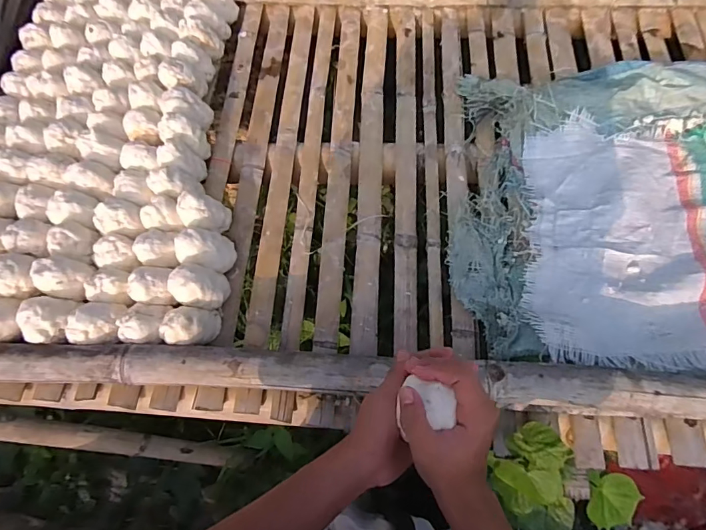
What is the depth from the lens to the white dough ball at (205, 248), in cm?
75.8
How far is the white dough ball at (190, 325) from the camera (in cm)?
70.8
